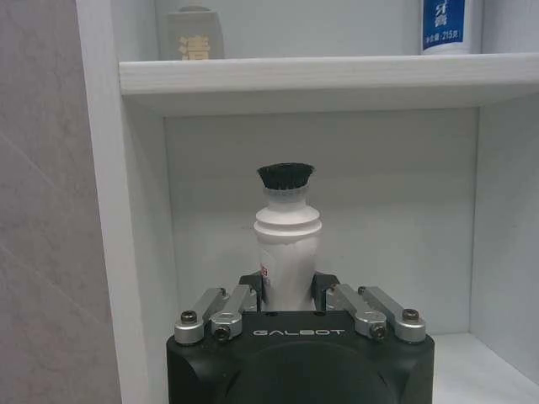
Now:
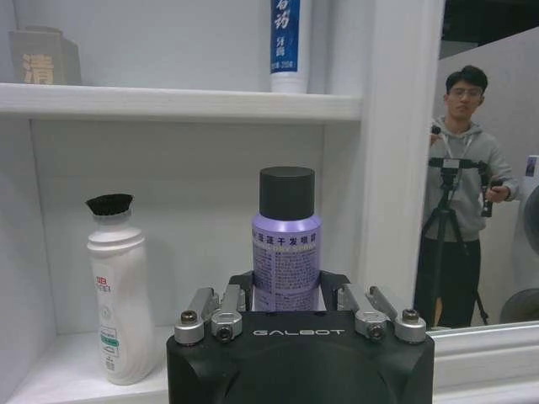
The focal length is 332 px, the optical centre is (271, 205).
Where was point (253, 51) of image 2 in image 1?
[406, 26]
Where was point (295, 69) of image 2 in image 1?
[460, 39]
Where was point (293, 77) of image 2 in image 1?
[456, 48]
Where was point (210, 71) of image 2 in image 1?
[357, 51]
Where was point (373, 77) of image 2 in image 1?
out of view
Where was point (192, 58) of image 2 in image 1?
[338, 38]
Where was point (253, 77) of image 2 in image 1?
[405, 55]
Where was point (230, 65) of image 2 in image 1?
[380, 43]
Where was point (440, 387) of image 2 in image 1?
out of view
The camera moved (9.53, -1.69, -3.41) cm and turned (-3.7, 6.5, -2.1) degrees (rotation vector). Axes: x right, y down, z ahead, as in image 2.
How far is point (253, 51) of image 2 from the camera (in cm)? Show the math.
Same point in image 1: (406, 26)
Lens distortion: small
Corrected for the turn = (406, 26) rotated by (3.7, -6.5, 2.1) degrees = (375, 10)
Shift in x = 375 - 253 = 122 px
Pixels from centre = 375 - 271 = 104 px
Depth = (focal length * move right - pixels from centre * move ahead) / shift = (332 * 9.53 - 104 * (-3.41)) / 122 = (3163.96 - (-354.64)) / 122 = 3518.6 / 122 = 28.8 cm
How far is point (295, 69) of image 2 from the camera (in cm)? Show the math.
Same point in image 1: (460, 39)
Lens distortion: small
Corrected for the turn = (460, 39) rotated by (3.7, -6.5, 2.1) degrees = (424, 28)
Shift in x = 424 - 295 = 129 px
Pixels from centre = 424 - 271 = 153 px
Depth = (focal length * move right - pixels from centre * move ahead) / shift = (332 * 9.53 - 153 * (-3.41)) / 129 = (3163.96 - (-521.73)) / 129 = 3685.69 / 129 = 28.6 cm
